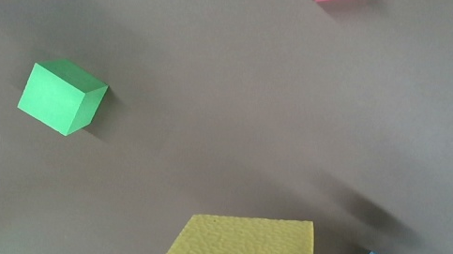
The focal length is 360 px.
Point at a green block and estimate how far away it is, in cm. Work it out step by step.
Pixel: (61, 97)
Edge pixels: (45, 124), (77, 66)
Size in the image = √((77 − 45)² + (124 − 66)²) = 66 px
Physical size ≈ 8.0 cm
Depth = focal length × physical size ÷ size in the image = 360 × 8.0 ÷ 66 = 43.6 cm
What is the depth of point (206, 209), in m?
0.527
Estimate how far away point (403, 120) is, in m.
0.481
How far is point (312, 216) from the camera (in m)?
0.533
